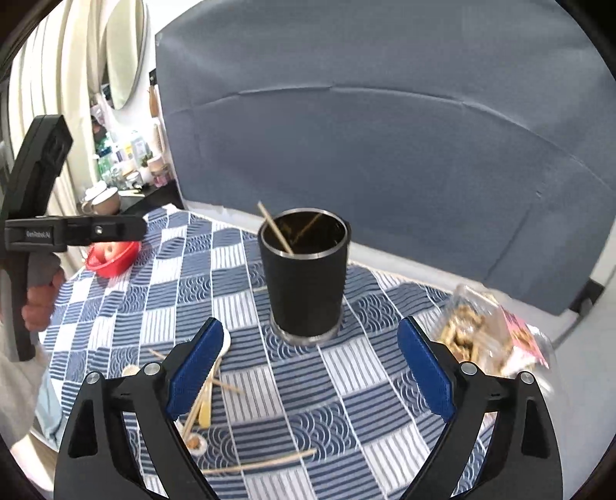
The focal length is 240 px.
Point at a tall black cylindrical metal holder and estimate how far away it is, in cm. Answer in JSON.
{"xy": [304, 277], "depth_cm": 24.6}
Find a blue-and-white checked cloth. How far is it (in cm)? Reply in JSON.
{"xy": [347, 385], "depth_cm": 27.4}
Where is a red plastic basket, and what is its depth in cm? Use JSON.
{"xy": [114, 263], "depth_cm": 40.2}
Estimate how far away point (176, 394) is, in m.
0.062
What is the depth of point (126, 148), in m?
0.679
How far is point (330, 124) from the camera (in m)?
0.360
